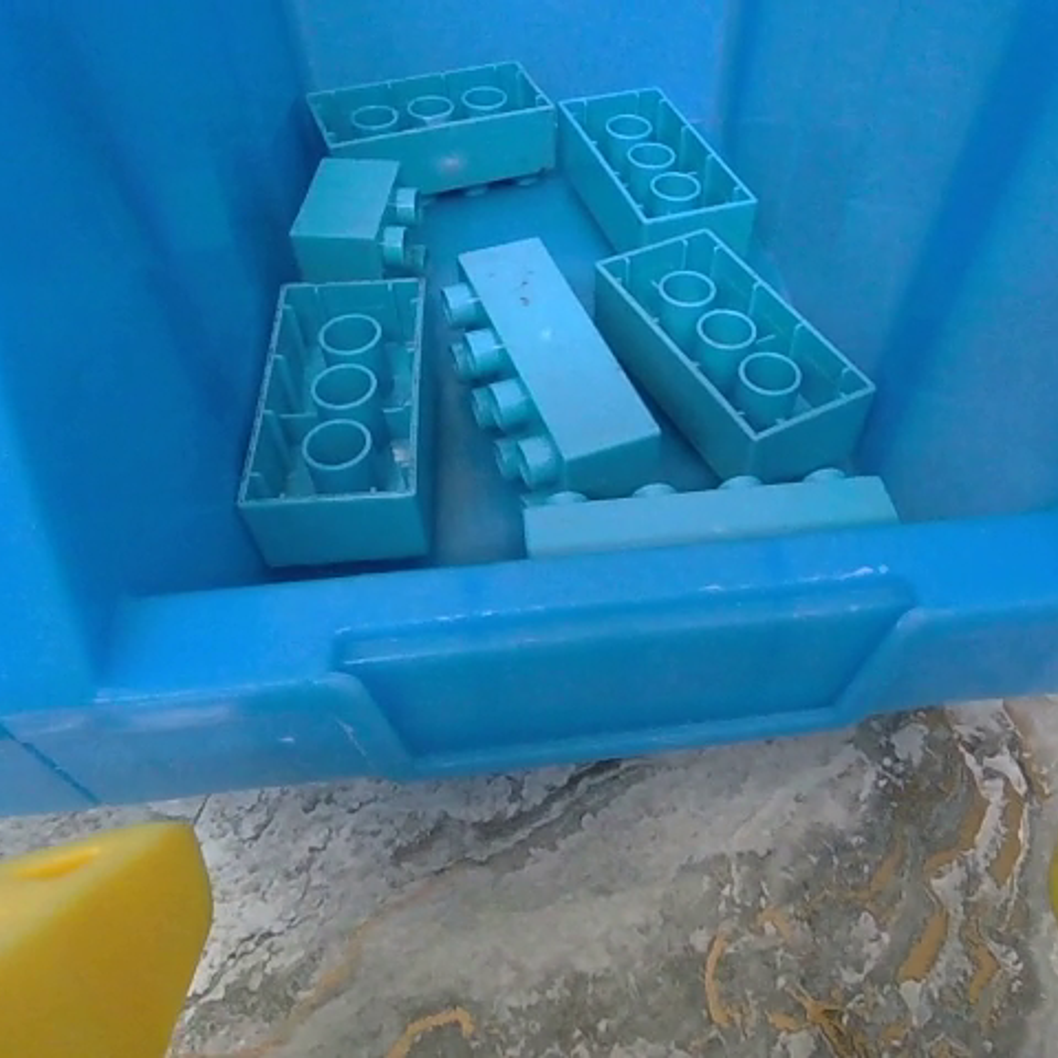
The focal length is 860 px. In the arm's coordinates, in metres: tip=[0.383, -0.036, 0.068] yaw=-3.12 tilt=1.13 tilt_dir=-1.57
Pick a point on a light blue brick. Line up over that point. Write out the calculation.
Light blue brick: pixel (472, 126)
Spot straight below the gripper: (616, 972)
Offset right in the picture ~ -0.039 m
Offset up in the picture ~ 0.205 m
Picture right, in the arm's axes = (cos(yaw), sin(yaw)) = (cos(-3.12), sin(-3.12)) = (-1.000, -0.022)
Picture up, in the arm's axes = (-sin(yaw), cos(yaw)) = (0.022, -1.000)
Move = offset right * picture right + offset up * picture up = -0.039 * (-1.000, -0.022) + 0.205 * (0.022, -1.000) = (0.044, -0.204) m
Goal = tip + move = (0.383, -0.036) + (0.044, -0.204) = (0.427, -0.240) m
Length of the move = sqrt(0.044**2 + (-0.204)**2) = 0.209 m
Lined up before moving (within 0.02 m)? 0.209 >= 0.02, so no
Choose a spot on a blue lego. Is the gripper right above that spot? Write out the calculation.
Blue lego: pixel (649, 177)
Spot straight below the gripper: (616, 972)
Offset right in the picture ~ 0.010 m
Offset up in the picture ~ 0.189 m
Picture right, in the arm's axes = (cos(yaw), sin(yaw)) = (cos(-3.12), sin(-3.12)) = (-1.000, -0.022)
Picture up, in the arm's axes = (-sin(yaw), cos(yaw)) = (0.022, -1.000)
Move = offset right * picture right + offset up * picture up = 0.010 * (-1.000, -0.022) + 0.189 * (0.022, -1.000) = (-0.006, -0.189) m
Goal = tip + move = (0.383, -0.036) + (-0.006, -0.189) = (0.377, -0.225) m
Length of the move = sqrt((-0.006)**2 + (-0.189)**2) = 0.189 m
Lined up (within 0.02 m)? 0.189 >= 0.02, so no
